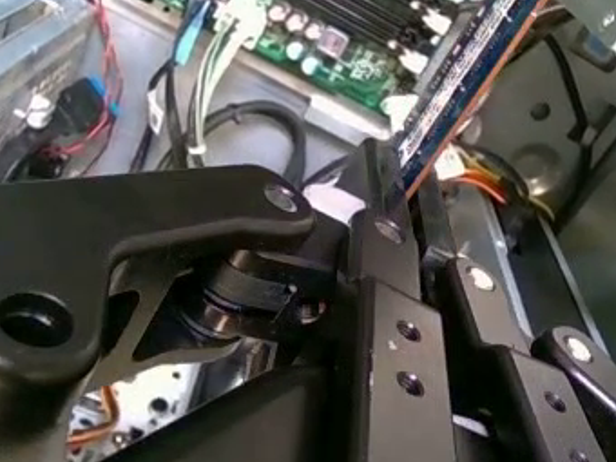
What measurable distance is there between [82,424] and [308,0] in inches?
8.22

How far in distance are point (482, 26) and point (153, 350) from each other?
0.09 m

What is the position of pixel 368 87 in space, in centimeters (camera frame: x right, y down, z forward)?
(3.0, -7.0, 34.5)

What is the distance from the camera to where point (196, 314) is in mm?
105

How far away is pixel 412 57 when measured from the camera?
319mm

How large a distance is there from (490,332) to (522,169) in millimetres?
282

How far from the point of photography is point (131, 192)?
0.307 feet

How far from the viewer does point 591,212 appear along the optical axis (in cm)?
35.3

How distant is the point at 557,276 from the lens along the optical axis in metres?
0.30

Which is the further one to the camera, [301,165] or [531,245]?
[301,165]

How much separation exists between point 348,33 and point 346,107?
41 millimetres

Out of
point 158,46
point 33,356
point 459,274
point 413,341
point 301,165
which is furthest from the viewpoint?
point 301,165

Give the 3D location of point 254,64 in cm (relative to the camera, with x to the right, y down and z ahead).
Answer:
(-2.6, -8.2, 35.2)

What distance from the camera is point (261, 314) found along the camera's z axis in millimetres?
108

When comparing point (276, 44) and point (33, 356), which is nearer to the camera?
point (33, 356)

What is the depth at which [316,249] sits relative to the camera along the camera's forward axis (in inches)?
4.43

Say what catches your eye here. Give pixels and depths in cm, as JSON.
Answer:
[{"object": "ram", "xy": [500, 13], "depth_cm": 13.1}]

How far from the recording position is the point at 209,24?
0.33 metres
